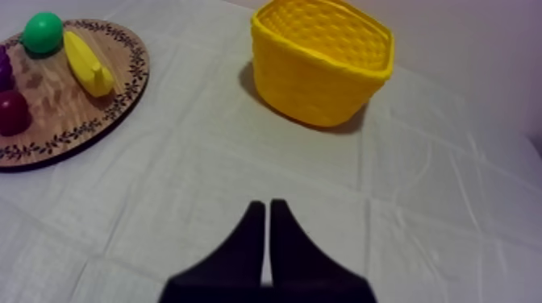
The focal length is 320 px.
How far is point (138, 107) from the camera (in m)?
0.34
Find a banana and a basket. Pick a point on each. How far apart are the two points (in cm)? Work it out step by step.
Banana: pixel (87, 63), depth: about 29.9 cm
Basket: pixel (323, 60), depth: about 31.3 cm
Difference in the image plane: about 26.4 cm
Depth difference = 31.3 - 29.9 = 1.4 cm
Total distance = sqrt(difference in the image plane^2 + depth difference^2) = sqrt(26.4^2 + 1.4^2) = 26.4 cm
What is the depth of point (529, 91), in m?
0.56
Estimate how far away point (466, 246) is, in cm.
34.3
